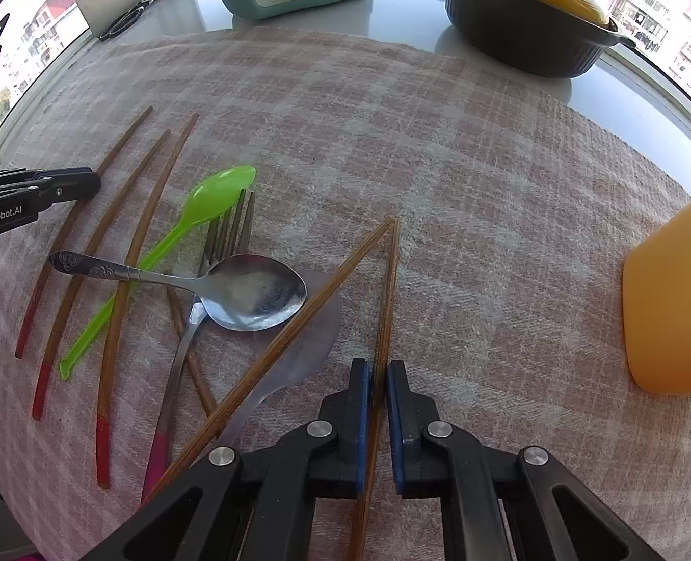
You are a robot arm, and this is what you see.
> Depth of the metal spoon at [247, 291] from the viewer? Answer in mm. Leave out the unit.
129
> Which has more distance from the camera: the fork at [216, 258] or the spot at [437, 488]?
fork at [216, 258]
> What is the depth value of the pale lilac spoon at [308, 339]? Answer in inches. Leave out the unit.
5.1
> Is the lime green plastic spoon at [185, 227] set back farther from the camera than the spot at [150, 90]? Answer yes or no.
No.
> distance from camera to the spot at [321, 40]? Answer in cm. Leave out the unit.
20.2
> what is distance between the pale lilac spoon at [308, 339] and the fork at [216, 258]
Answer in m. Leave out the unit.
0.060
